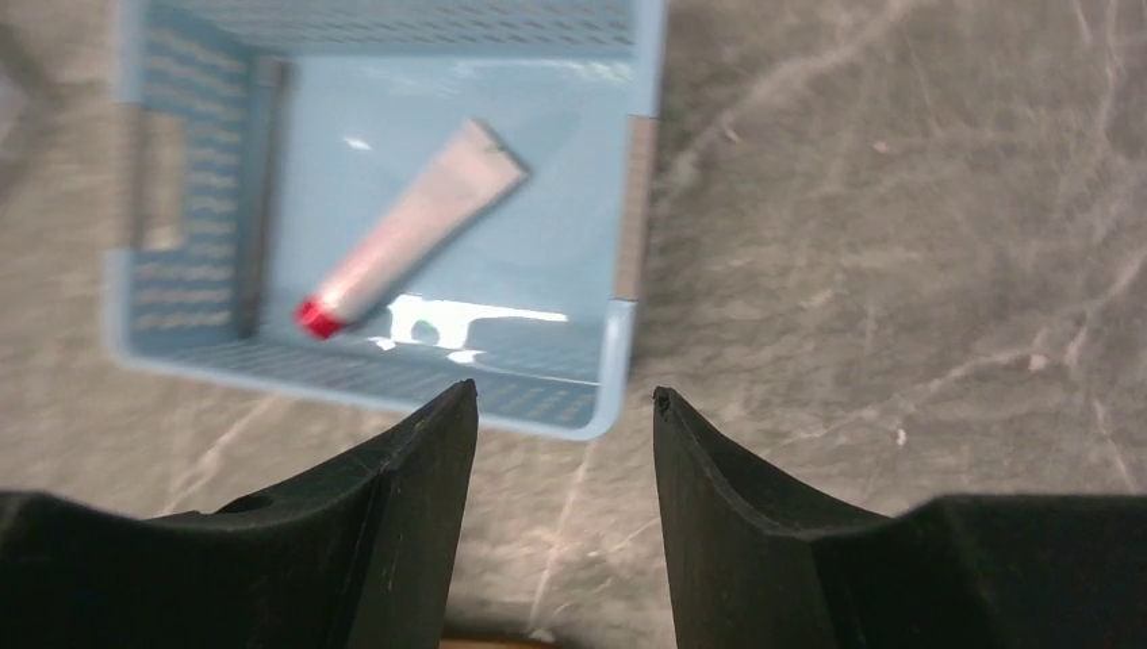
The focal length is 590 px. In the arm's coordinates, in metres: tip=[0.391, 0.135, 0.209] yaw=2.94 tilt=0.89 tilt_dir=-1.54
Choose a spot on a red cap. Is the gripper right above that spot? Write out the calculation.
Red cap: at (319, 318)
Spot straight below the gripper: (667, 349)
Error right in the picture ≈ -0.203 m
Error up in the picture ≈ 0.017 m
Picture right, in the arm's axes = (cos(yaw), sin(yaw)) = (cos(2.94), sin(2.94)) = (-0.980, 0.200)
Picture up, in the arm's axes = (-sin(yaw), cos(yaw)) = (-0.200, -0.980)
Move = error right · picture right + error up · picture up = -0.203 · (-0.980, 0.200) + 0.017 · (-0.200, -0.980) = (0.196, -0.057) m
New position = tip + move = (0.391, 0.135) + (0.196, -0.057) = (0.587, 0.078) m
Distance to move = √(0.196² + (-0.057)²) = 0.204 m
Lined up (within 0.02 m)? 0.204 ≥ 0.02, so no
